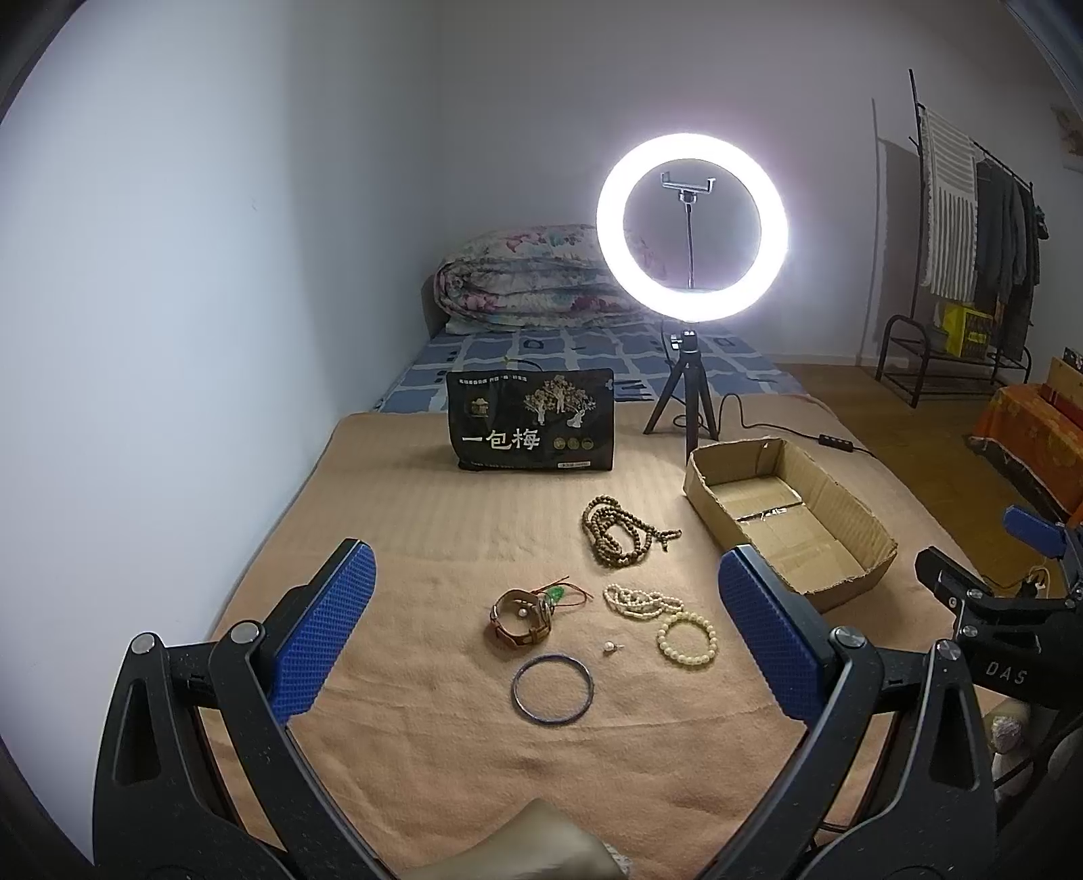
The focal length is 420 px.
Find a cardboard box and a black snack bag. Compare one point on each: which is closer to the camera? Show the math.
Cardboard box: pixel (761, 493), depth: about 50.4 cm
Black snack bag: pixel (528, 420), depth: about 57.9 cm
Compare the depths: 50.4 < 57.9
Answer: cardboard box
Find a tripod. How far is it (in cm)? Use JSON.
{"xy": [690, 365], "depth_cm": 56.7}
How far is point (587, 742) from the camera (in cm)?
25.9
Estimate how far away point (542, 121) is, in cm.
133.4
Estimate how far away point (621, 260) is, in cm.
50.9
